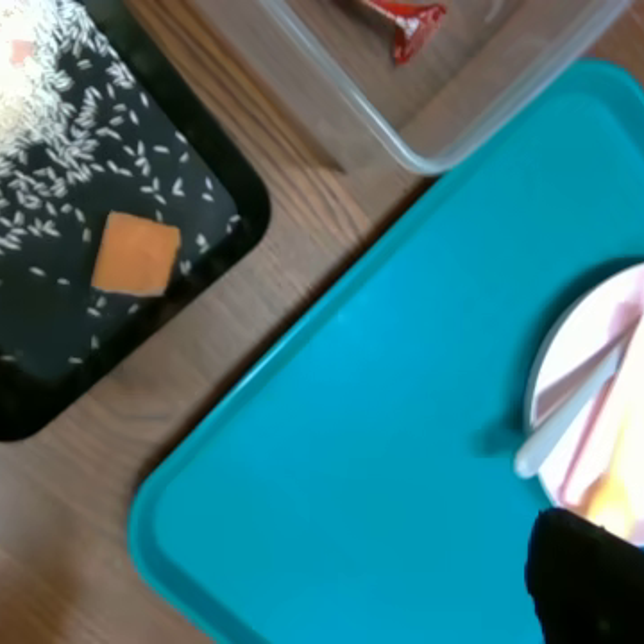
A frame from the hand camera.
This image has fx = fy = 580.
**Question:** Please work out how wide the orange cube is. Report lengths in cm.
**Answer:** To fit around the orange cube, the fingers should spread 3.6 cm.

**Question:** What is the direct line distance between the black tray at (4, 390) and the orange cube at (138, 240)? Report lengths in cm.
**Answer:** The black tray at (4, 390) and the orange cube at (138, 240) are 11.0 cm apart.

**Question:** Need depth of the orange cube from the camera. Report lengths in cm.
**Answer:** Along the camera's viewing axis, the orange cube is 29.4 cm out.

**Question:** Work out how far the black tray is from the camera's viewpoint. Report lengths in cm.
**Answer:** The depth at the black tray is 31.1 cm.

